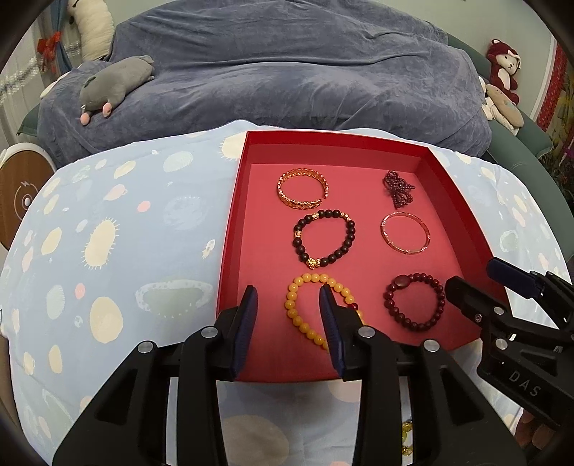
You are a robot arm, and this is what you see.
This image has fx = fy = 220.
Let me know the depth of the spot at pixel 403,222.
22.2 cm
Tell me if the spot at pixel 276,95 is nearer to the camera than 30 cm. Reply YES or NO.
NO
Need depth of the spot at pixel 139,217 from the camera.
21.3 cm
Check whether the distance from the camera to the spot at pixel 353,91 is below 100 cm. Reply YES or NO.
YES
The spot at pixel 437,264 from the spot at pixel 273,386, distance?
19.5 cm
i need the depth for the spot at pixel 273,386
13.0 cm
